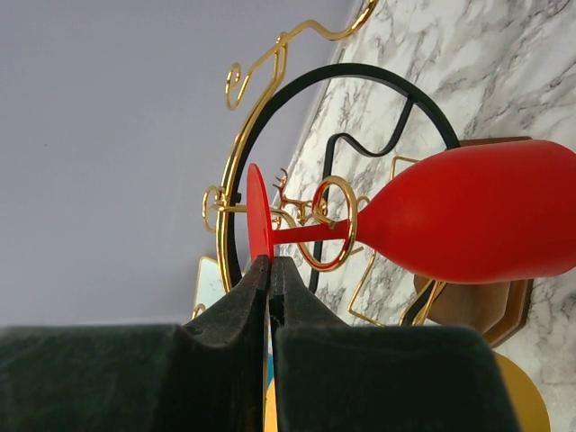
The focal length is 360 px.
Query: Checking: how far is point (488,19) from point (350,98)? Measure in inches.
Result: 10.3 in.
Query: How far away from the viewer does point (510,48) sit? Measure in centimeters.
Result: 36.8 cm.
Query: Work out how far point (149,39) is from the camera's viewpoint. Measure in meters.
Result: 0.588 m.
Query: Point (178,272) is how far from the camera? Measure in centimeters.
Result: 100.5 cm.
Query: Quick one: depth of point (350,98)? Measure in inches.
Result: 24.8 in.
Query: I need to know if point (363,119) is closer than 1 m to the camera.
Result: Yep.
